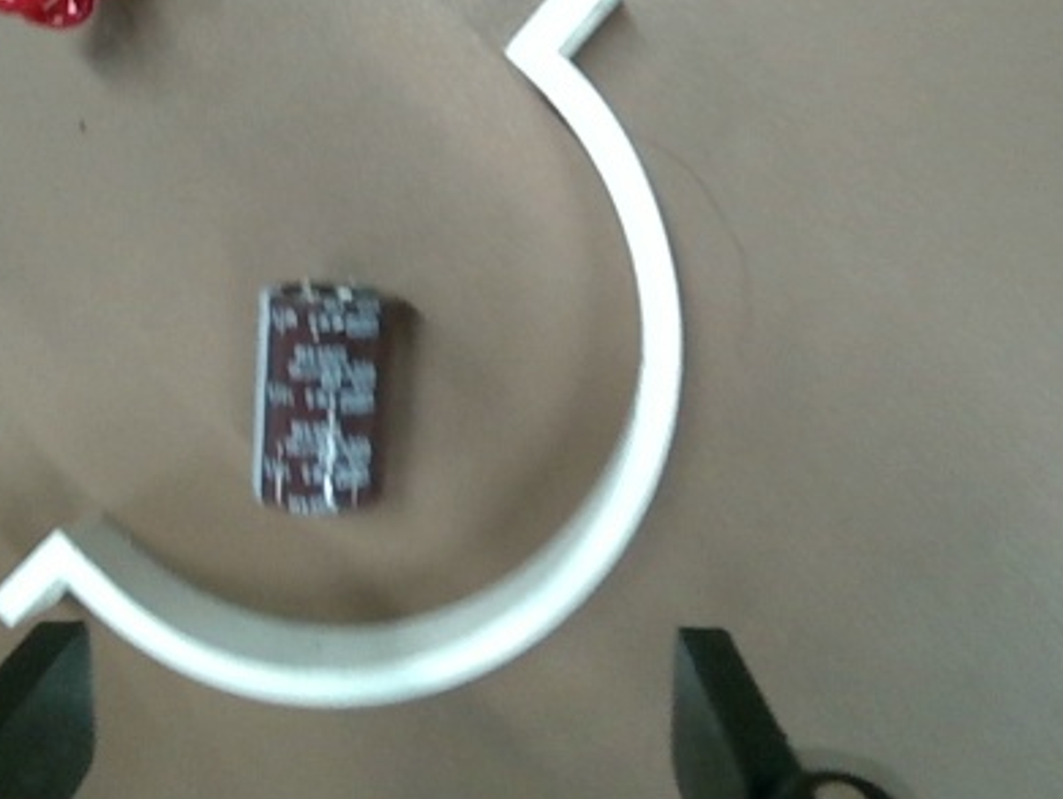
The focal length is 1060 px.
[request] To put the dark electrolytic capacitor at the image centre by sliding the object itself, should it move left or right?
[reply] right
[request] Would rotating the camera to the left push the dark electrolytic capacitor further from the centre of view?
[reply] no
